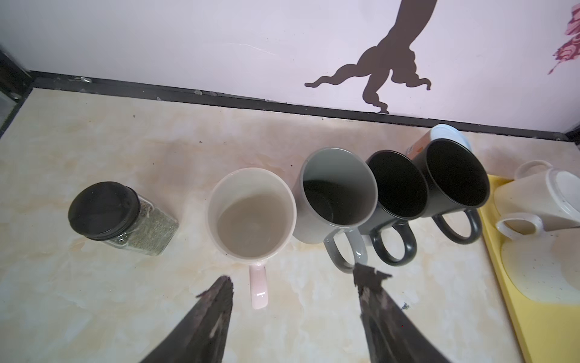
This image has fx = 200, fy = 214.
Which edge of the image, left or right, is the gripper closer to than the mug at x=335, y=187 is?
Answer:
Left.
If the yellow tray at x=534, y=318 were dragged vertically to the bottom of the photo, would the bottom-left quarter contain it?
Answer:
No.
